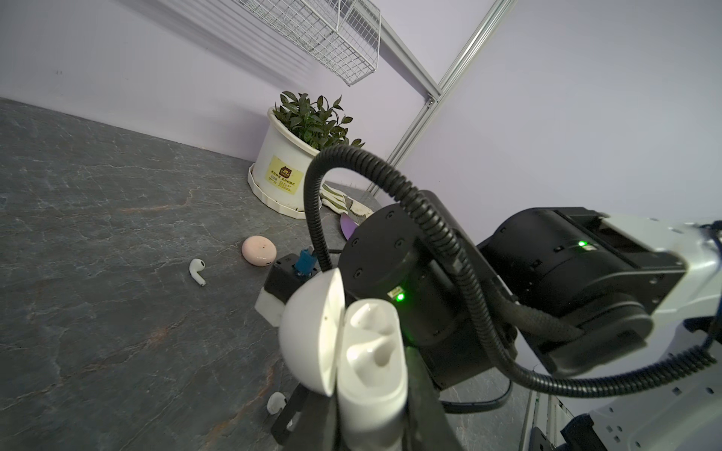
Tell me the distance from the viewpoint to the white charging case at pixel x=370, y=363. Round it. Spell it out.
Seven centimetres.
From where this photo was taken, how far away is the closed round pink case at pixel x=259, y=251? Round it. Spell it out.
Thirty-seven centimetres.
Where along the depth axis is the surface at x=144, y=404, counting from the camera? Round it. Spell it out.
Twenty centimetres.
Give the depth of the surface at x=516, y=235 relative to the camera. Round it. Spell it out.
Seventeen centimetres.
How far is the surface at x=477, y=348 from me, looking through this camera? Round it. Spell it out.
Fifteen centimetres.
